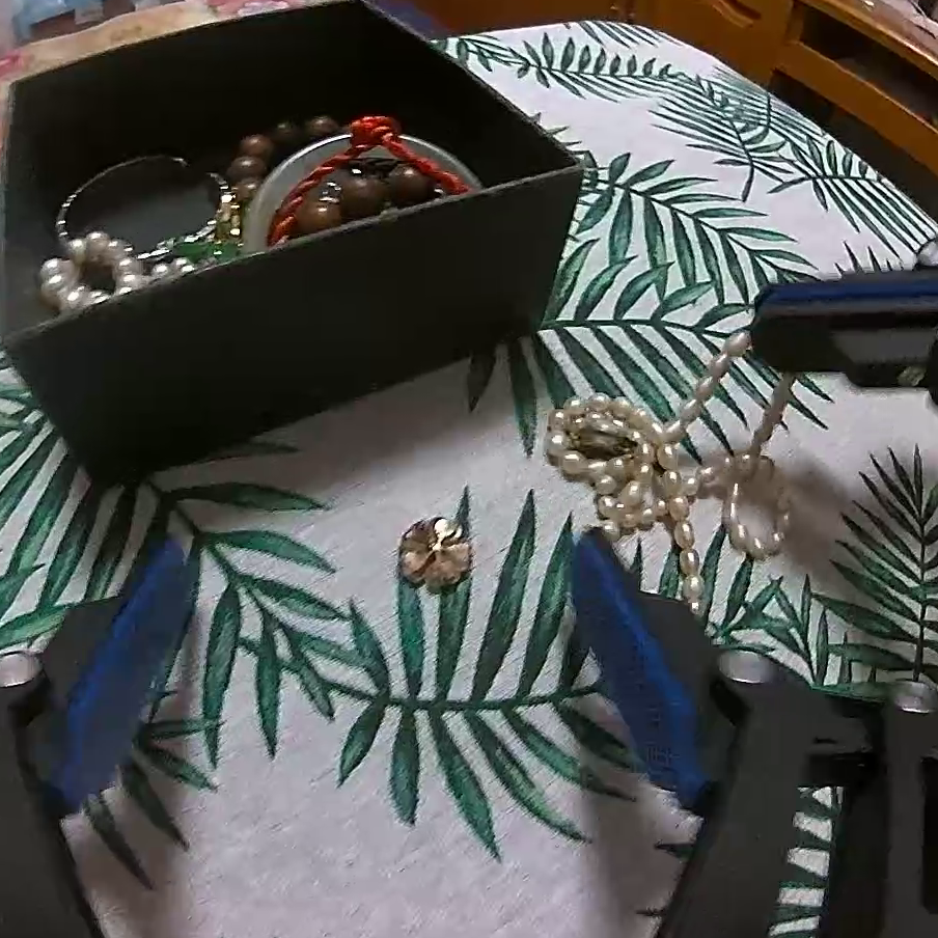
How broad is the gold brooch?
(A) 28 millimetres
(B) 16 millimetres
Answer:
B
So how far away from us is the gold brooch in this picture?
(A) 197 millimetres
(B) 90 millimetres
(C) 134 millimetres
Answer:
C
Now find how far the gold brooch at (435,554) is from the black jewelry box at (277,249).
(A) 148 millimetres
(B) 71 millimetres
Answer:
B
